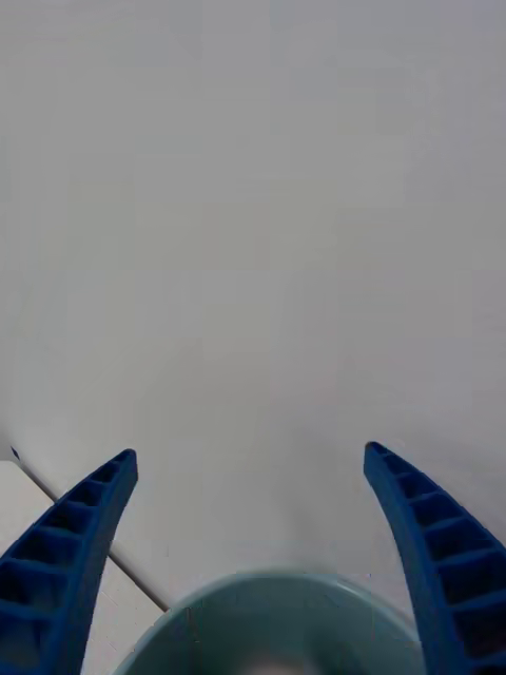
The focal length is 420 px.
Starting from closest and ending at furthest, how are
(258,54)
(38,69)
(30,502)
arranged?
(258,54) < (38,69) < (30,502)

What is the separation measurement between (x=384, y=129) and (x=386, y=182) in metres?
0.018

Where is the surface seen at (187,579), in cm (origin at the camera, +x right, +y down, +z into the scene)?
(-5.5, 21.3, 36.6)

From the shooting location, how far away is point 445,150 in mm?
133

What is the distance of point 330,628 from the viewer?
0.745 ft

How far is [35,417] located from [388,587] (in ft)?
1.353

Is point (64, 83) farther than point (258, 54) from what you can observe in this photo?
Yes

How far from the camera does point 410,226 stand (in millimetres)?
147

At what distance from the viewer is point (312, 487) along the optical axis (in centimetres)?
22.3

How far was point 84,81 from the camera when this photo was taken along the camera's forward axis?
0.736 feet

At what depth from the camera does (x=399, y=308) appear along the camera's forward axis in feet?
0.524

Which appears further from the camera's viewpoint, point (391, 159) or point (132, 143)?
point (132, 143)

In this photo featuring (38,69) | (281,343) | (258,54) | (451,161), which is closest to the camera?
(451,161)

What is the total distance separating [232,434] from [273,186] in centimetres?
14.5

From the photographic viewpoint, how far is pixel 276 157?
6.66 inches

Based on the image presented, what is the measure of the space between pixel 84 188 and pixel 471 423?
0.249m

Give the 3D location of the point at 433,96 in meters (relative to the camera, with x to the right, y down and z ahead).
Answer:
(0.059, -0.078, 0.130)

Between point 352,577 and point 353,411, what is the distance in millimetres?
108

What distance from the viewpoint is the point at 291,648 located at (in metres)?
0.239

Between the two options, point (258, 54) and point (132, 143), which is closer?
point (258, 54)

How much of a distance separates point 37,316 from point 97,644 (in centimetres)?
32.9

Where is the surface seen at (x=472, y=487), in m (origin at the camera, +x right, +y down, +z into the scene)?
(0.091, 0.060, 0.166)

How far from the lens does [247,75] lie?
0.164 meters
